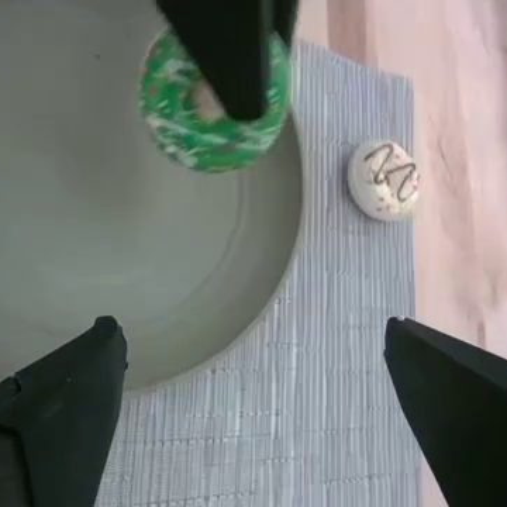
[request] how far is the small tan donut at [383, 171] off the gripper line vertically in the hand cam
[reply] 0.9 cm up
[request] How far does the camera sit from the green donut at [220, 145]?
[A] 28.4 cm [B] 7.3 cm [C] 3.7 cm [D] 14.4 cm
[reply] D
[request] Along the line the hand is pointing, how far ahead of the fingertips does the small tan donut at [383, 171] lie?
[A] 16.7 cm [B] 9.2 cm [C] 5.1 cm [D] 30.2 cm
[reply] A
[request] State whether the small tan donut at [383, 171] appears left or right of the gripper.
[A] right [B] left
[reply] A
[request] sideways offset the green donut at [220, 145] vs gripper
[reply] 0.9 cm left
